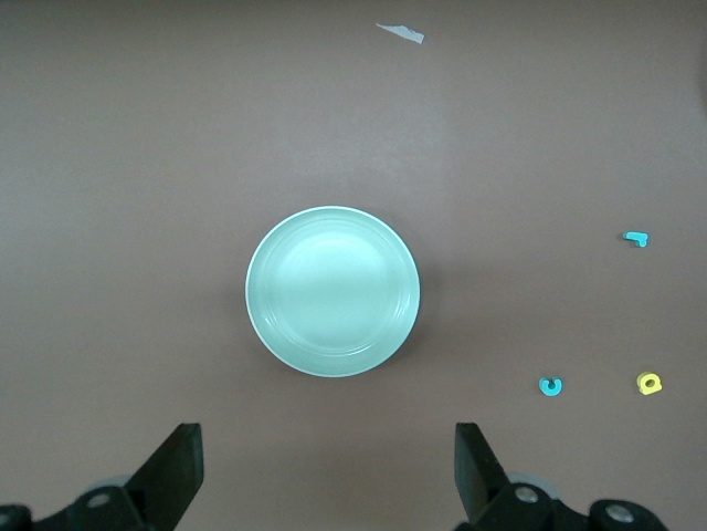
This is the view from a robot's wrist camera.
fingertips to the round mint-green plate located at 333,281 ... 0.35 m
